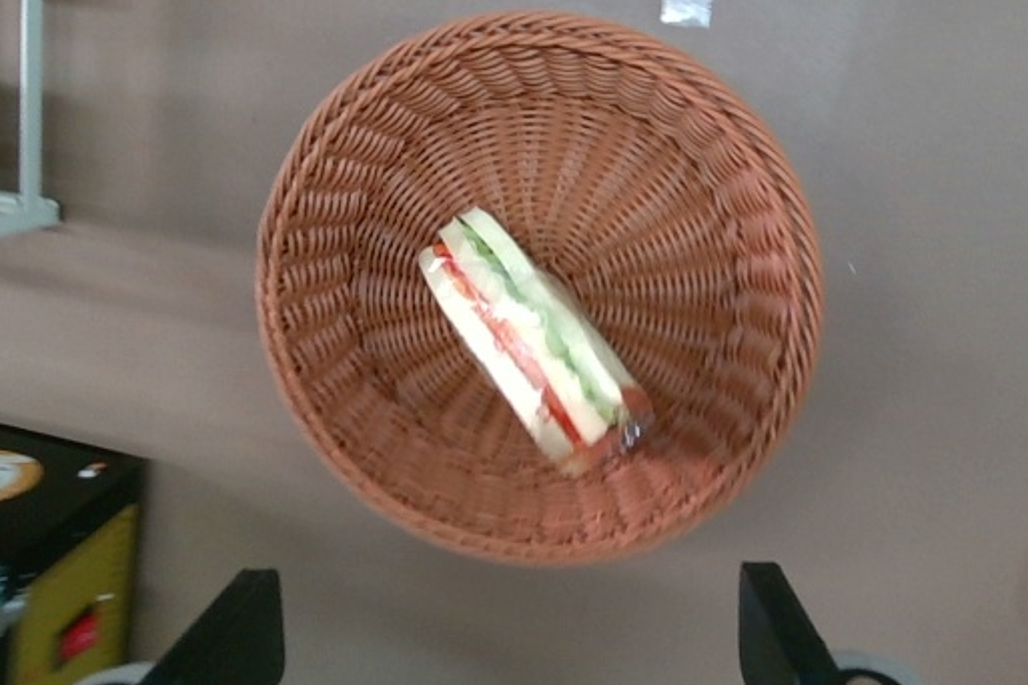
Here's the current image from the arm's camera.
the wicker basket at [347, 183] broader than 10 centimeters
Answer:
Yes
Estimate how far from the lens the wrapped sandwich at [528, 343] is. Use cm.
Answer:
Around 37.5 centimeters
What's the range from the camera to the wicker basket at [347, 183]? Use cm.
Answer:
Around 42.2 centimeters
